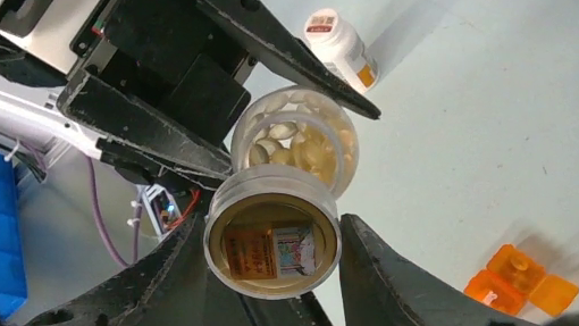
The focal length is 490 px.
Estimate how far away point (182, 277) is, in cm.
9.6
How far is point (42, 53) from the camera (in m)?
0.22
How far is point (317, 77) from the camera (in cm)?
22.8
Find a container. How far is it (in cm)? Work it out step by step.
Pixel: (271, 235)
Edge pixels: (271, 165), (271, 299)
Size in the image = 299 - 165 = 134 px
True size ~ 3.7 cm
Distance from the camera = focal length * true size / size in the image = 490 * 3.7 / 134 = 13.5 cm
